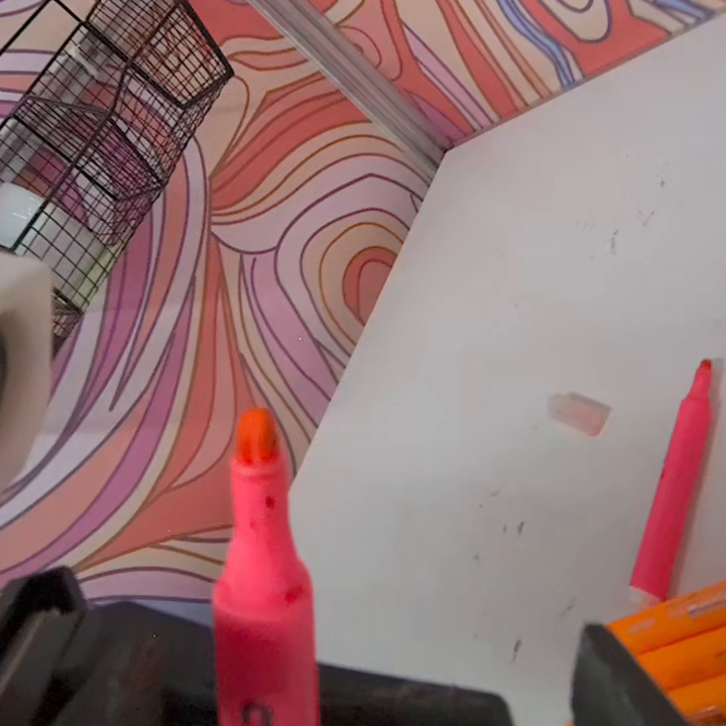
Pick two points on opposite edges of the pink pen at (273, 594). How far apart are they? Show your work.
Physical size ≈ 1.5 cm
Endpoints: (214, 598), (312, 592)
Apparent size = √((312 − 214)² + (598 − 592)²) = 98 px
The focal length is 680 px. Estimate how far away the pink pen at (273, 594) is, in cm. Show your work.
Distance = focal length × physical size ÷ apparent size = 680 × 1.5 ÷ 98 = 10.4 cm
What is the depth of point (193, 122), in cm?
63.6
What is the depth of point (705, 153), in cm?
46.2
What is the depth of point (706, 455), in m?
0.33
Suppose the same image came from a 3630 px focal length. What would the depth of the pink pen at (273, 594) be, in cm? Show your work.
Distance = focal length × physical size ÷ apparent size = 3630 × 1.5 ÷ 98 = 55.6 cm
